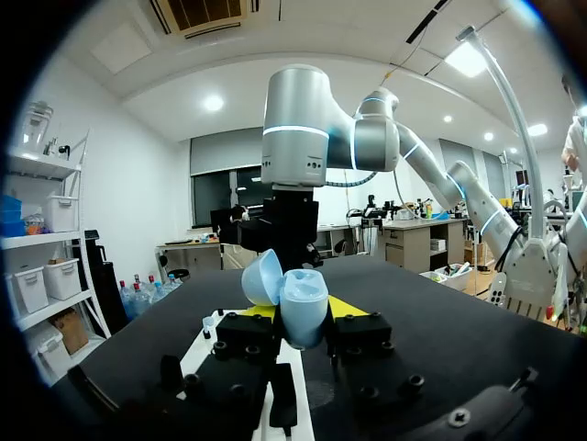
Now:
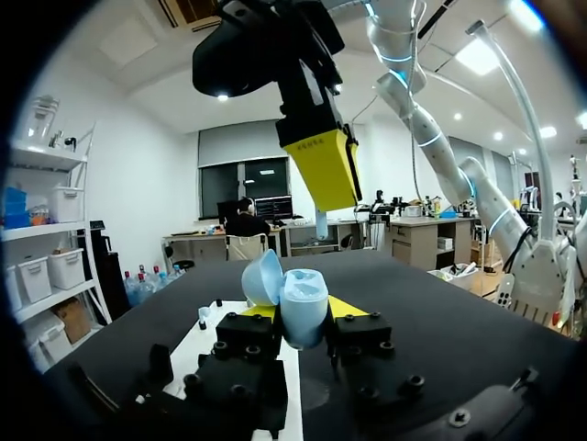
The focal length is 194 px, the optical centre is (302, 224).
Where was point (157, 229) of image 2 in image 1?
[150, 238]
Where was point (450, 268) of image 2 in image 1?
[444, 269]
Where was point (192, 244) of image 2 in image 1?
[186, 253]
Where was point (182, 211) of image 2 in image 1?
[176, 220]
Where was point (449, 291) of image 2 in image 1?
[443, 292]
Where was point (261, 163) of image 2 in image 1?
[253, 171]
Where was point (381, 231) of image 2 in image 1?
[373, 236]
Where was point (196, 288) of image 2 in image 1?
[198, 295]
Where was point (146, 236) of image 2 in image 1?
[140, 245]
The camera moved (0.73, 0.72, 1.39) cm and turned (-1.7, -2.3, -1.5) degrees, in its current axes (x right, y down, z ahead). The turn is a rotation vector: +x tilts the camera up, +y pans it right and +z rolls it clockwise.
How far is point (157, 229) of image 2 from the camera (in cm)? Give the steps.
Match in image 1: (150, 238)
Lens distortion: too large to triangulate
Depth by eye ≈ 205.6 cm
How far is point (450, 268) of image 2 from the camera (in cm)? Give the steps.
Match in image 1: (444, 269)
Lens distortion: too large to triangulate
Depth by eye ≈ 144.5 cm
